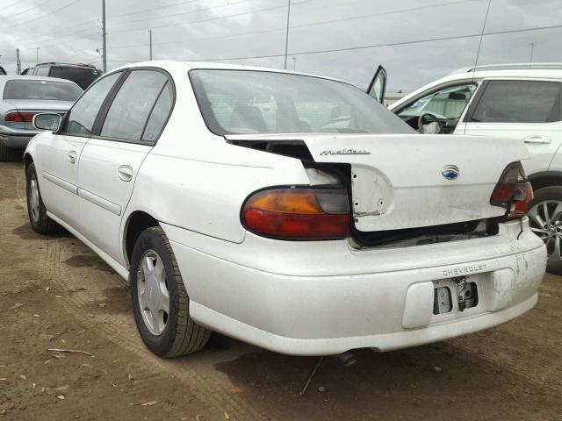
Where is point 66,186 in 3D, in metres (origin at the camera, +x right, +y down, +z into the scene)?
(-1.58, -0.18, 3.78)

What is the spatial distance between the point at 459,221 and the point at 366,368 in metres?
0.95

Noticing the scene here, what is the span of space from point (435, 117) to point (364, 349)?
3193mm

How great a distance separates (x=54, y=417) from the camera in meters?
2.16

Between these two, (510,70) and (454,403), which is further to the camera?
(510,70)

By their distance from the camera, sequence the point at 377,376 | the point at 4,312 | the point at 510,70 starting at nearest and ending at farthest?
1. the point at 377,376
2. the point at 4,312
3. the point at 510,70

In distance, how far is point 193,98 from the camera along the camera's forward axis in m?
2.64

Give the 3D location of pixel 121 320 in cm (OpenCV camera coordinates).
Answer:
(-97, 67, 313)

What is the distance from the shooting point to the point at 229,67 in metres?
3.09

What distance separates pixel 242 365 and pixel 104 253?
1274mm

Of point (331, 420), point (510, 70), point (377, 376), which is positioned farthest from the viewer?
point (510, 70)

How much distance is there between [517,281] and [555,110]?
2729mm

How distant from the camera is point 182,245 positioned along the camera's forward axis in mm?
2320

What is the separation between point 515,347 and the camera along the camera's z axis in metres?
3.03

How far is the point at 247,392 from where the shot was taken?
2402 millimetres

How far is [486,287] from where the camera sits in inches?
89.5

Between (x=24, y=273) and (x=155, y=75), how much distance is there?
1.92 metres

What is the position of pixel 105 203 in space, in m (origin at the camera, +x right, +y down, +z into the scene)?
(-1.04, -0.04, 3.06)

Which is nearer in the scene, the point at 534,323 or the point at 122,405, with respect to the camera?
the point at 122,405

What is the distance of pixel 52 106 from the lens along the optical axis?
8.45 meters

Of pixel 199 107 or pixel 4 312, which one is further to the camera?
pixel 4 312

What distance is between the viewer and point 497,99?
15.6ft

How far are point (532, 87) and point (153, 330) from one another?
12.9ft
